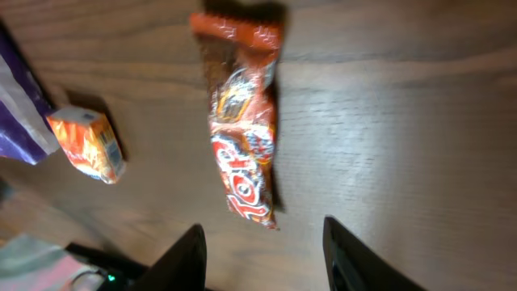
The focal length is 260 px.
Operator: Compute the distance from the fingertips to the bar at (241, 138). Give it in millimeters. Use a full sentence.
Robot: Measured at the fingertips, my distance to the bar at (241, 138) is 87 millimeters.
